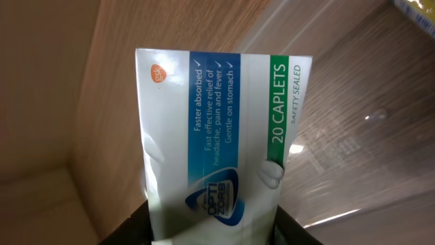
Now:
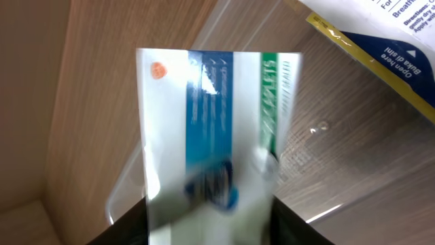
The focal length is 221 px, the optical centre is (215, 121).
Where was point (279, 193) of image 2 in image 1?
[316, 181]
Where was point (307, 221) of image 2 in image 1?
[346, 213]
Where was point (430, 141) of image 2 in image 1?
out of view
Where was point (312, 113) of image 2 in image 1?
[370, 99]
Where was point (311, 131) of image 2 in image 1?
[365, 118]
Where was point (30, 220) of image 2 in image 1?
[58, 185]
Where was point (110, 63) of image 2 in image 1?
[144, 37]
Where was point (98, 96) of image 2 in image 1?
[130, 71]
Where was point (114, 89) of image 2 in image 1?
hidden
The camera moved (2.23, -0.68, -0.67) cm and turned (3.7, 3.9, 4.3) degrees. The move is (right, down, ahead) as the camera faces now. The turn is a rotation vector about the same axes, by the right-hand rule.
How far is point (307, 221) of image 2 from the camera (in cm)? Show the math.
Same point in image 1: (346, 213)
Lens distortion: small
Without the rotation = (346, 213) rotated by (-3.7, -3.9, -4.3) degrees = (337, 217)
Disparity in x = 337 - 307 = 30 px
Pixels from centre = 337 - 215 = 122 px
Depth = (focal length · move right - pixels from centre · move ahead) / disparity = (221 · 2.23 - 122 · (-0.67)) / 30 = (492.83 - (-81.74)) / 30 = 574.57 / 30 = 19.2 cm
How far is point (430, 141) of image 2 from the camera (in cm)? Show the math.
Same point in image 1: out of view, so can't triangulate
Depth by eye ≈ 13.5 cm
